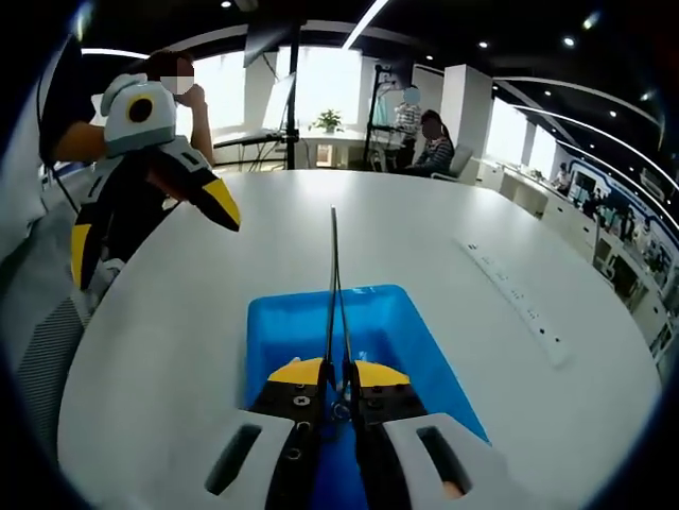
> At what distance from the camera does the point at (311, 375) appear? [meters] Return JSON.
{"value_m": 0.089}
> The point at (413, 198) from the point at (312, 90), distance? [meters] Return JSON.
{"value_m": 3.840}
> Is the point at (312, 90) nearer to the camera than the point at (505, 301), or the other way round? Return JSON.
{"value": "point at (505, 301)"}
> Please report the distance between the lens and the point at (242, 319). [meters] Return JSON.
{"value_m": 0.198}
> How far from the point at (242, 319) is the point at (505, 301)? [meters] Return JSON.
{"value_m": 0.327}
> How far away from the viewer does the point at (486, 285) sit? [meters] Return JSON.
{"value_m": 0.271}
